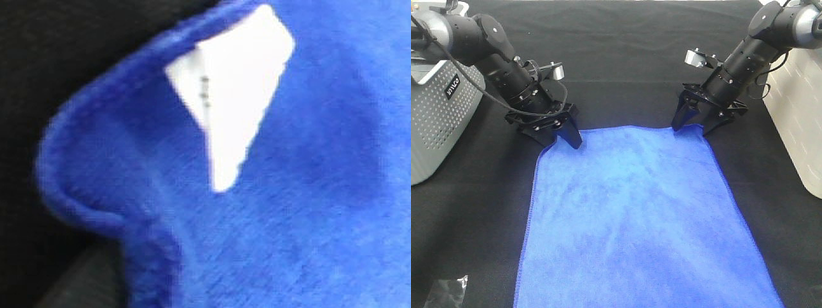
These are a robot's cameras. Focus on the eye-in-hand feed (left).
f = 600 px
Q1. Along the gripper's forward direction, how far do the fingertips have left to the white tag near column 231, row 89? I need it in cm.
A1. 1.5 cm more.

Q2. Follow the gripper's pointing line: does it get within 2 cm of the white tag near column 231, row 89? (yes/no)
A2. no

